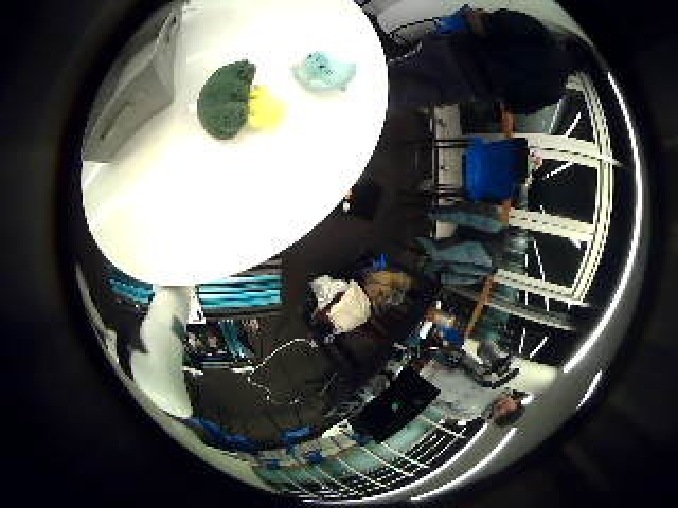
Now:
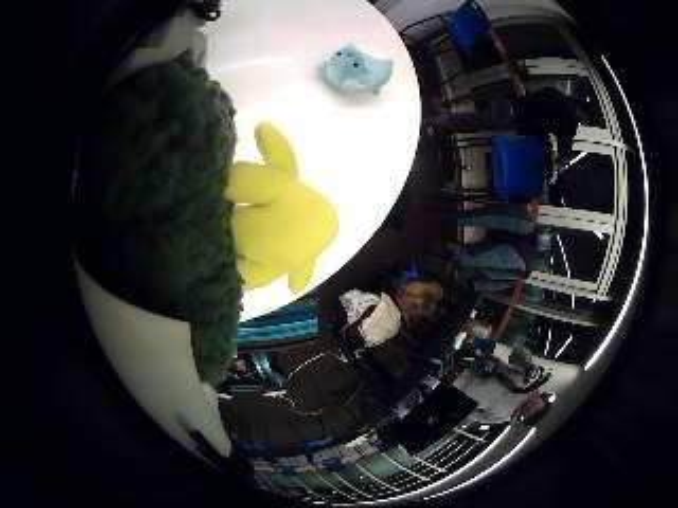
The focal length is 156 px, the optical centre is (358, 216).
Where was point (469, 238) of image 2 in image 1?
[440, 234]
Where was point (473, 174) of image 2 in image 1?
[450, 174]
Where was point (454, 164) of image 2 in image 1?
[431, 163]
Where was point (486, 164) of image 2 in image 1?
[463, 164]
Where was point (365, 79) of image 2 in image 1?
[329, 79]
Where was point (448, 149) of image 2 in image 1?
[425, 149]
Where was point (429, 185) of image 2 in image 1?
[403, 181]
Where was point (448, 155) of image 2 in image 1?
[425, 155]
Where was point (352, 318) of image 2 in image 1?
[322, 303]
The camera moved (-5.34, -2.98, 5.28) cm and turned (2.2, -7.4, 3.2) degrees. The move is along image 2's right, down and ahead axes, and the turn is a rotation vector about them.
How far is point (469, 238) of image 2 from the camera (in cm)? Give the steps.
Match in image 1: (440, 234)
Lens distortion: too large to triangulate
Depth ≈ 192.3 cm
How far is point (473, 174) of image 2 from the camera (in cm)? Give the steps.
Match in image 1: (450, 174)
Lens distortion: too large to triangulate
Depth ≈ 189.6 cm
